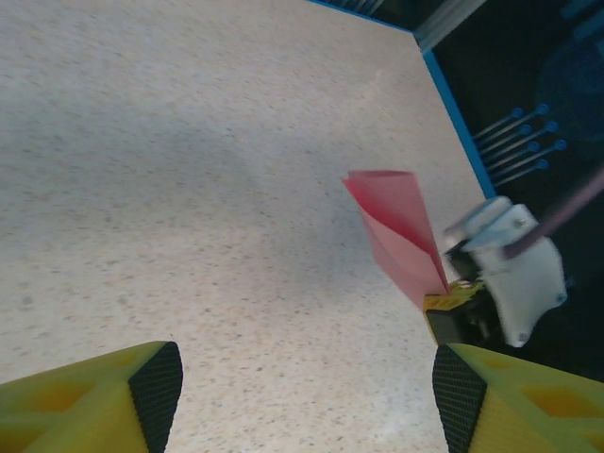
Is the spot at x=136, y=82 more remote from the camera than the spot at x=186, y=439? yep
Is the pink paper at x=401, y=231 more remote from the camera than the spot at x=31, y=49? nope
Is the spot at x=121, y=343 more remote from the camera than the spot at x=293, y=308? nope
Is the spot at x=84, y=31 more remote from the camera than the spot at x=222, y=417? yep
